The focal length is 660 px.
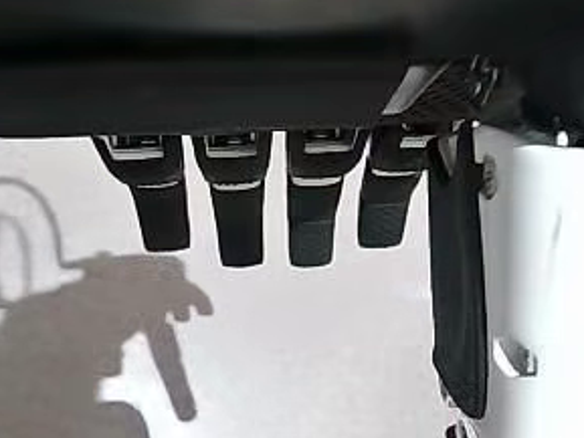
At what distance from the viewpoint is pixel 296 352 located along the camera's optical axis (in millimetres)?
684

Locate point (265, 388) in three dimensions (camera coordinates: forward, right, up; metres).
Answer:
(0.668, -0.028, -0.179)

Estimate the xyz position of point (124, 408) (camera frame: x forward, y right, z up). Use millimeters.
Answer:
(630, -168, -190)

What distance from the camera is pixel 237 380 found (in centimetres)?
66.3

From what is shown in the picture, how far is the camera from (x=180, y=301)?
0.669 meters

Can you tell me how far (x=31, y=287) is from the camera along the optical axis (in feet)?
2.091

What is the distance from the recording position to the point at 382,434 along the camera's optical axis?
2.249ft

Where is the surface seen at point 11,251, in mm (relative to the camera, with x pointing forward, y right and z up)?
(642, -279, -33)

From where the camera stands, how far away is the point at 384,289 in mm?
730

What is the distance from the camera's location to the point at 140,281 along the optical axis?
0.663 metres

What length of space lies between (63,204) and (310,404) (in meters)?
0.329

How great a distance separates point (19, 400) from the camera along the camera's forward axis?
2.000 ft

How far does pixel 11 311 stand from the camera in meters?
0.627
